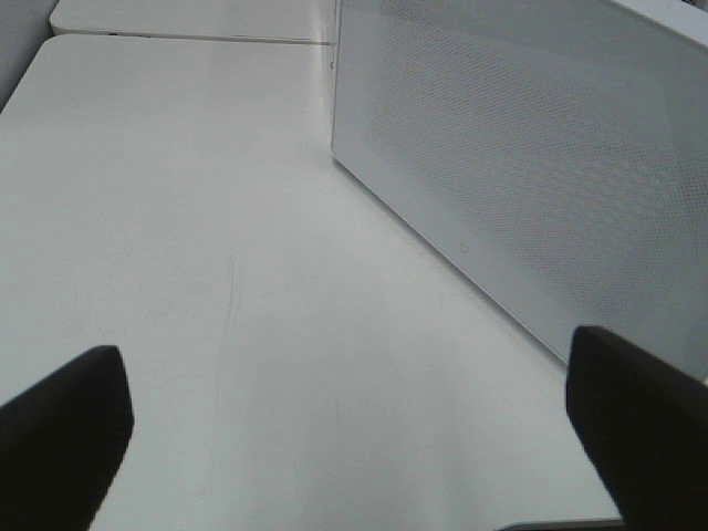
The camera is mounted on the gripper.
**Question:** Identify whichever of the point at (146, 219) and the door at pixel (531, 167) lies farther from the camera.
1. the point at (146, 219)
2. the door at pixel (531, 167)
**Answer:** 1

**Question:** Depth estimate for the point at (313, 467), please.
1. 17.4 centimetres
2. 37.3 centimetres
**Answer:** 2

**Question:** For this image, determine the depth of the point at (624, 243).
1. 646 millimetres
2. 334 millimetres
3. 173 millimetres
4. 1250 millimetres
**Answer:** 2

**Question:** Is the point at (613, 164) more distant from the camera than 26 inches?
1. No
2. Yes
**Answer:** 1

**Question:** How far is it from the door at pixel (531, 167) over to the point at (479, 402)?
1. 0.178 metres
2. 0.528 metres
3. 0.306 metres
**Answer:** 1

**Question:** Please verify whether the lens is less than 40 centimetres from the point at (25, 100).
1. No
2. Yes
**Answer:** 1

